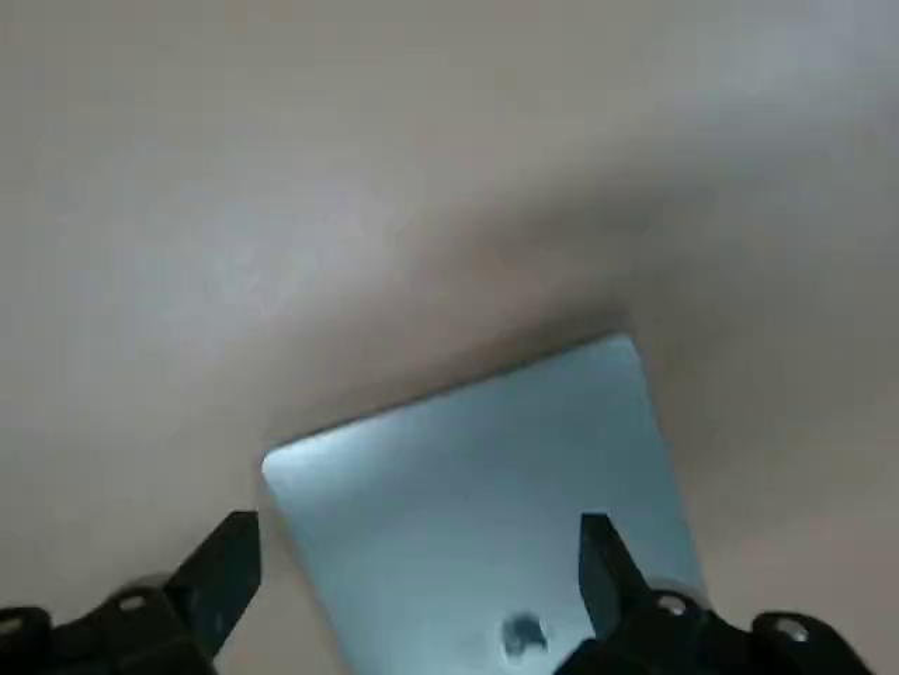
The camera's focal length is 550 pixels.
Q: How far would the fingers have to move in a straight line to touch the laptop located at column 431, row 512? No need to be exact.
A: around 16 centimeters
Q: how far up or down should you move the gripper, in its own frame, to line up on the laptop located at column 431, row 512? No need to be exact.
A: down 6 centimeters
